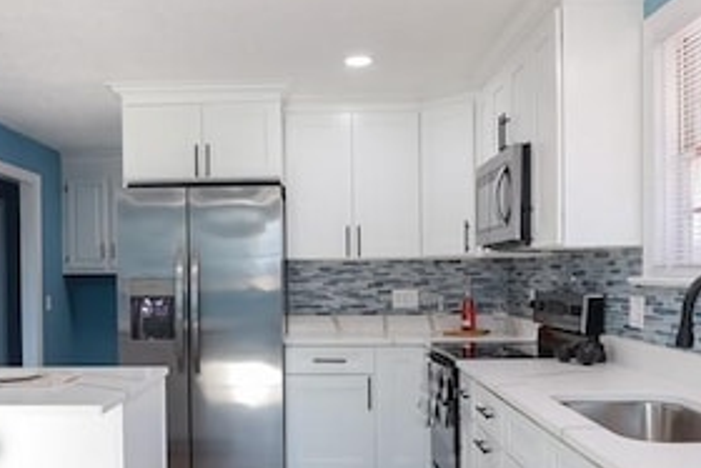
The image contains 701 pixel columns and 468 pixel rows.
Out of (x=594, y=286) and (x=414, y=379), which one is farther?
(x=414, y=379)

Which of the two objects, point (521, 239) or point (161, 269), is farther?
point (161, 269)

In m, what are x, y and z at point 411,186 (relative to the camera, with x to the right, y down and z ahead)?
(0.35, -0.28, 4.25)

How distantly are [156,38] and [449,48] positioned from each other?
4.52 ft

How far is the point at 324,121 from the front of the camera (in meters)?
4.23

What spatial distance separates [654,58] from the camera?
262 cm

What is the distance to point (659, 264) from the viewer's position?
8.38ft

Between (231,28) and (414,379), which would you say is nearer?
(231,28)

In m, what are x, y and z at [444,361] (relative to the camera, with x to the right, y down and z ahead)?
(0.41, 0.59, 3.12)

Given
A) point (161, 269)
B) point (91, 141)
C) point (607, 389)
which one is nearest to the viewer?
point (607, 389)

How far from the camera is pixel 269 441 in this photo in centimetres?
372

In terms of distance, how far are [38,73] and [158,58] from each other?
72 centimetres

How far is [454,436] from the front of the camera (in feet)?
9.65

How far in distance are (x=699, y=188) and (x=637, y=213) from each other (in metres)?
0.26

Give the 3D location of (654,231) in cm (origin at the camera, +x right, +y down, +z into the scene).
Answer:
(108, 0, 257)

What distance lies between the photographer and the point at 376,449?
385 cm

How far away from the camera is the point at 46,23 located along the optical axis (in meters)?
2.82

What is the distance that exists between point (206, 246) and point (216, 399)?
868 millimetres

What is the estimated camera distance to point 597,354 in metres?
2.75

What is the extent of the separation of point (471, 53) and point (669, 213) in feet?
4.48

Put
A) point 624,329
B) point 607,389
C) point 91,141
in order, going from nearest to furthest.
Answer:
point 607,389
point 624,329
point 91,141

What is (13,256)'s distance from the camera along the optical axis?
5.40m

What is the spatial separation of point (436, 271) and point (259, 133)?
1.46 m
